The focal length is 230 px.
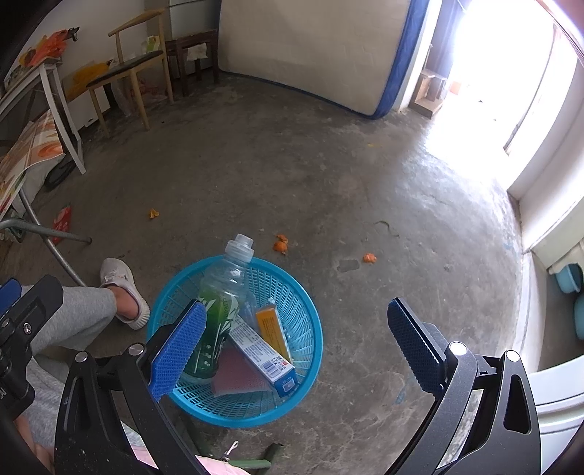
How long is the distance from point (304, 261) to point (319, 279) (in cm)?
6.5

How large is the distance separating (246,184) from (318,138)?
1.344 feet

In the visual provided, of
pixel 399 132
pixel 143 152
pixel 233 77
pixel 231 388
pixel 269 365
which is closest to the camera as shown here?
pixel 269 365

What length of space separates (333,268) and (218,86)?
1493 millimetres

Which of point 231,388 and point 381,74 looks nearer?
point 231,388

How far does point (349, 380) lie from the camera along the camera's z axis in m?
0.431

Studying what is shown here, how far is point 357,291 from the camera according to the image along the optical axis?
554 millimetres

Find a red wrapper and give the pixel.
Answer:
(62, 220)

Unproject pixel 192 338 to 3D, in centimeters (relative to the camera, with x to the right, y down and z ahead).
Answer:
(-5.1, 4.7, 9.1)

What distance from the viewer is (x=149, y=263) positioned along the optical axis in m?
0.541

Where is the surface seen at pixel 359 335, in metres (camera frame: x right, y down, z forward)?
(0.146, 0.228, 0.491)

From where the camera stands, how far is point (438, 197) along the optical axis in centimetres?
78.6

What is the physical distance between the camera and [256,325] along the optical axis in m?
0.322

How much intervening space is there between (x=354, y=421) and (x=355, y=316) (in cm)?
26.6

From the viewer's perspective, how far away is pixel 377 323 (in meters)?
0.510

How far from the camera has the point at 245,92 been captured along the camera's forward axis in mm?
1178

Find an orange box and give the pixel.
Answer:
(272,329)

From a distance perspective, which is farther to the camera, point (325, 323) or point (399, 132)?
point (399, 132)

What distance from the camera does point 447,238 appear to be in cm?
67.4
